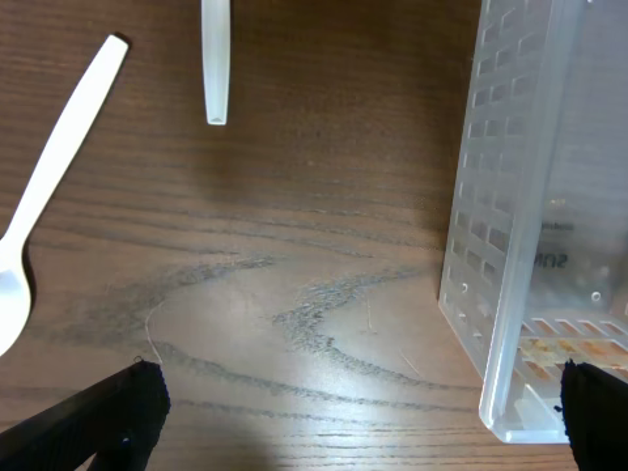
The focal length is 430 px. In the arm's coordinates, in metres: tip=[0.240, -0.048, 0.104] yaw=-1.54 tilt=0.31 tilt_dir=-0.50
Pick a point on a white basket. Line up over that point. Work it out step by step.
White basket: at (610, 263)
Spot straight below the gripper: (319, 260)
Offset right in the image ≈ 0.158 m
Offset up in the image ≈ -0.006 m
Image right, in the arm's axes = (cos(yaw), sin(yaw)) = (cos(-1.54), sin(-1.54)) = (0.031, -1.000)
Image up, in the arm's axes = (-sin(yaw), cos(yaw)) = (1.000, 0.031)
Move = offset right · image right + offset up · image up = 0.158 · (0.031, -1.000) + (-0.006) · (1.000, 0.031) = (-0.001, -0.158) m
Target = tip + move = (0.240, -0.048) + (-0.001, -0.158) = (0.239, -0.206) m
Length of the move = √((-0.001)² + (-0.158)²) = 0.158 m
Lined up to begin with (within 0.02 m)? 0.158 ≥ 0.02, so no
